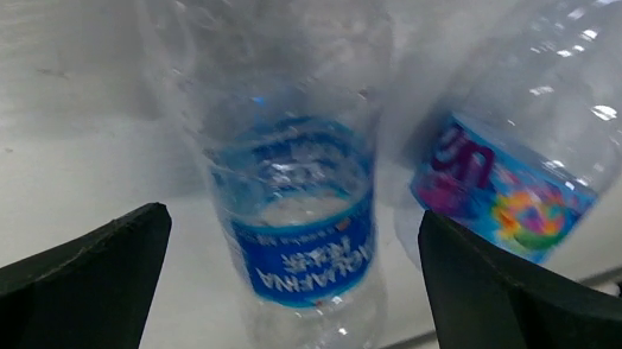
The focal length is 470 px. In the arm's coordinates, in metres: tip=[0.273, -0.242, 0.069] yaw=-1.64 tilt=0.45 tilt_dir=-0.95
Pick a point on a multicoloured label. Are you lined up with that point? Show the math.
Multicoloured label: at (513, 197)
Where the gripper would land: (292, 215)
Gap right in the picture ≈ 0.081 m
Gap up in the picture ≈ -0.005 m (measured parallel to the ground, though from here the point appears above the landing spot)
Picture right, in the arm's axes = (cos(yaw), sin(yaw)) = (cos(-1.64), sin(-1.64)) = (-0.069, -0.998)
Picture up, in the arm's axes = (-sin(yaw), cos(yaw)) = (0.998, -0.069)
Move = gap right × picture right + gap up × picture up = 0.081 × (-0.069, -0.998) + (-0.005) × (0.998, -0.069) = (-0.011, -0.080) m
Goal = tip + move = (0.273, -0.242) + (-0.011, -0.080) = (0.262, -0.322) m
Distance to move = √((-0.011)² + (-0.080)²) = 0.081 m
Lined up (within 0.02 m)? 0.081 ≥ 0.02, so no
